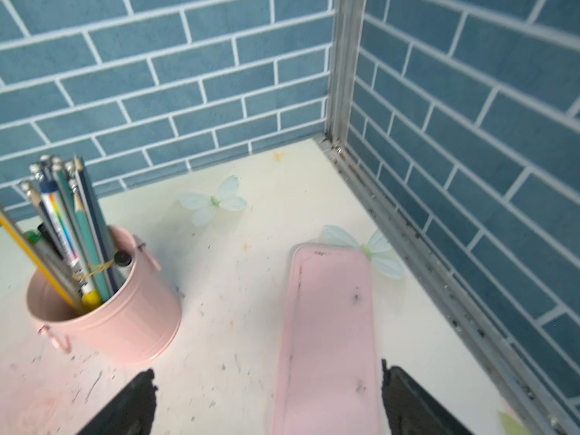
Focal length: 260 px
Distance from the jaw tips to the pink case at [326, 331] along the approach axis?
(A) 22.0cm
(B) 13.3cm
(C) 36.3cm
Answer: (B)
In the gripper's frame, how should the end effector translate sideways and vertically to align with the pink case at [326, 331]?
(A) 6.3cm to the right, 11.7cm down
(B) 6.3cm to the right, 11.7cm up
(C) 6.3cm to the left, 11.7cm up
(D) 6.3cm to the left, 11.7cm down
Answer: (A)
